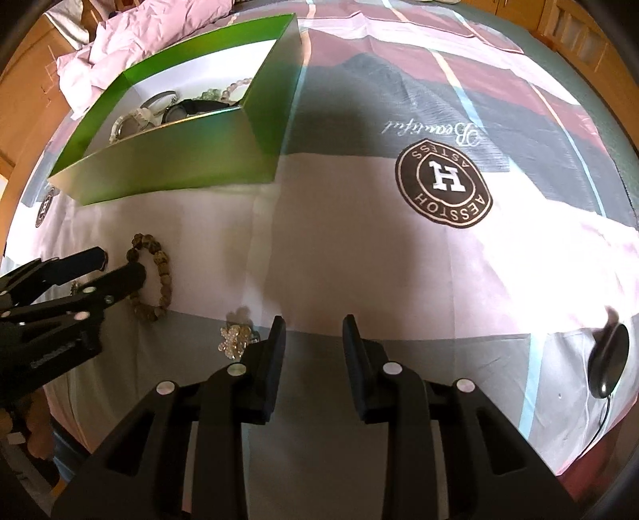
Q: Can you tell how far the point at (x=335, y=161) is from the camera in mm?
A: 174mm
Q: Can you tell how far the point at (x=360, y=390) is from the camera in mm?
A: 70mm
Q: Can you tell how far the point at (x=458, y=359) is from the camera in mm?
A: 124mm
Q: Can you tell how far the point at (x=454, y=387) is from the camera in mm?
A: 61mm
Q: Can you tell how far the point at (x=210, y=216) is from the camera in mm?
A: 170mm
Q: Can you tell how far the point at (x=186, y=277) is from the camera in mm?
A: 157mm
